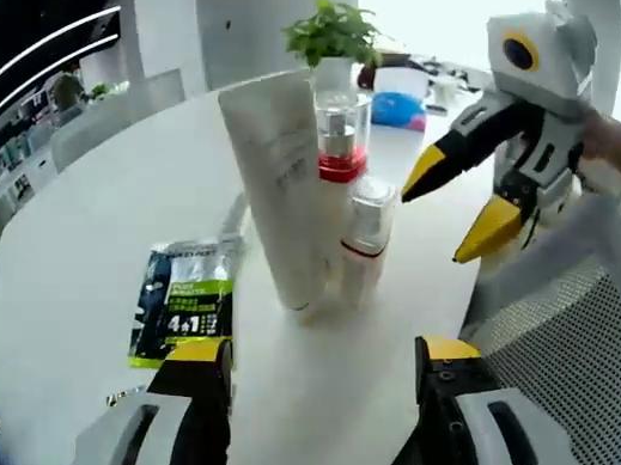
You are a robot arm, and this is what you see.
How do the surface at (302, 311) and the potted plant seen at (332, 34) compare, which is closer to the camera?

surface at (302, 311)

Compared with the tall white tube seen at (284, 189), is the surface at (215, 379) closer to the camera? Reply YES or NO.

YES

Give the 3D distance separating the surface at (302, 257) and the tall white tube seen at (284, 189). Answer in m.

0.048

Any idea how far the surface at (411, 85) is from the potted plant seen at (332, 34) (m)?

0.396

